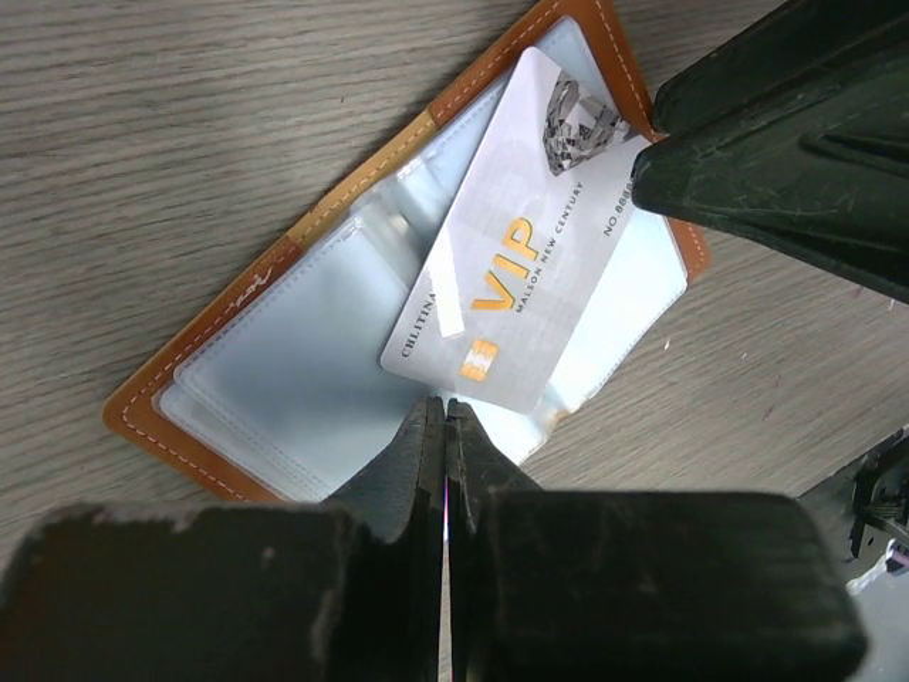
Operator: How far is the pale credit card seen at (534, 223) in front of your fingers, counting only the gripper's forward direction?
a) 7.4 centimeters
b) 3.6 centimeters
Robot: b) 3.6 centimeters
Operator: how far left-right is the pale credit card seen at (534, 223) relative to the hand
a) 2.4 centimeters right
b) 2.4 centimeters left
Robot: a) 2.4 centimeters right
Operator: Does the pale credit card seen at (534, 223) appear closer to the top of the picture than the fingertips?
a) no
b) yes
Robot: b) yes
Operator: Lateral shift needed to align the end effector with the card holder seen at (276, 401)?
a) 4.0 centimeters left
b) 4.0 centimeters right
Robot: a) 4.0 centimeters left
